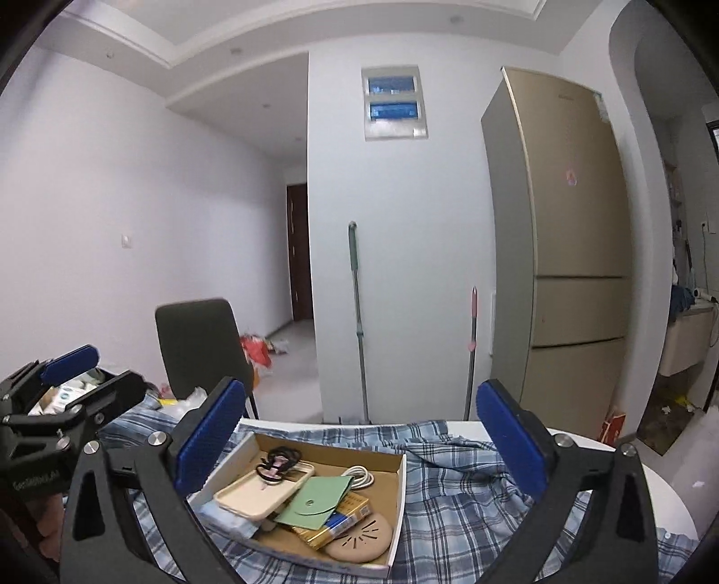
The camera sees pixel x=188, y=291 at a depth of two hundred three centimetres.
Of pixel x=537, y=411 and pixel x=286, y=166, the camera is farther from pixel x=286, y=166.
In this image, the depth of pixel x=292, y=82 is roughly one hundred sixty-one centimetres.
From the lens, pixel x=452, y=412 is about one hundred forty-one centimetres away.
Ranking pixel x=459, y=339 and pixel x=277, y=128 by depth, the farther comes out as pixel x=277, y=128.
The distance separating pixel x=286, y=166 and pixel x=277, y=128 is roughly one hundred fifty-one centimetres.
